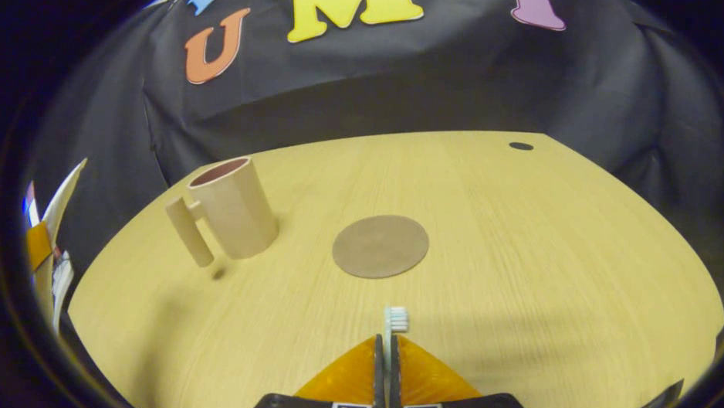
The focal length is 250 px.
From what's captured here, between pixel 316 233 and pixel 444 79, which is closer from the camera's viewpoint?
pixel 316 233

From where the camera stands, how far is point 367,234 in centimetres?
25.9

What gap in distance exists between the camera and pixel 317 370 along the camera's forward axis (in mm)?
130

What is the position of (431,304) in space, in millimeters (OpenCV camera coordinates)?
(51, 85, 166)

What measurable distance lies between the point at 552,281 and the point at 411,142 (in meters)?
0.442

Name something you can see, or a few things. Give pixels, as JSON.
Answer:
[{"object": "pale toothbrush", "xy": [395, 322]}]

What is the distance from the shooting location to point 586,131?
1.387 feet

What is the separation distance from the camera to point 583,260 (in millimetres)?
159

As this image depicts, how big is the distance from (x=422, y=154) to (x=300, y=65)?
435mm

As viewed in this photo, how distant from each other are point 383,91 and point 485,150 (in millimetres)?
293

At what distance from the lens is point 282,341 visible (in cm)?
15.5

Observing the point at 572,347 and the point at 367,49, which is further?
the point at 367,49

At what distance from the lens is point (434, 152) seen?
45.2cm

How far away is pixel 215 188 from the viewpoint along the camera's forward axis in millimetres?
207

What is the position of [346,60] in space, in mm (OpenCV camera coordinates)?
(-51, -404, 521)

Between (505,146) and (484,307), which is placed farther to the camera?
(505,146)

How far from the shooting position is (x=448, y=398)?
0.208ft

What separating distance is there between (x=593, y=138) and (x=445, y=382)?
727mm
